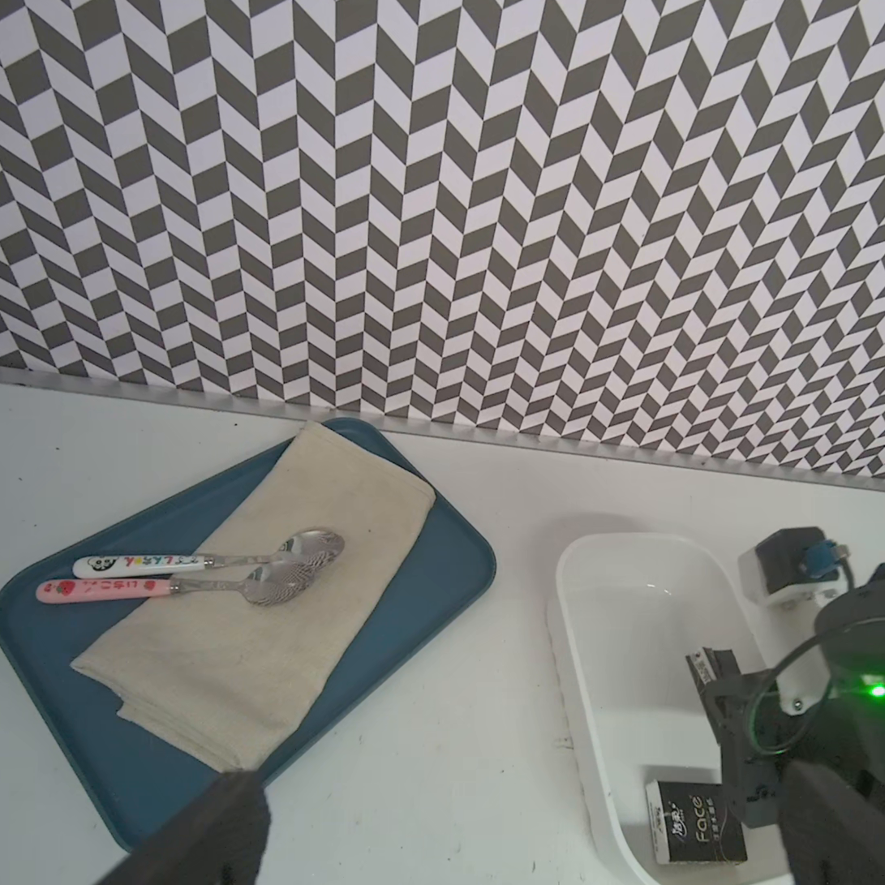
Under 0.6m from my fingertips to the cloth at (262, 642)? Answer yes or no.
Yes
Which direction and how far sideways to align the fingertips with the tray at (447, 579), in meters?
left by 0.024
Need depth of the tray at (447, 579) from the camera. [meters]
0.481
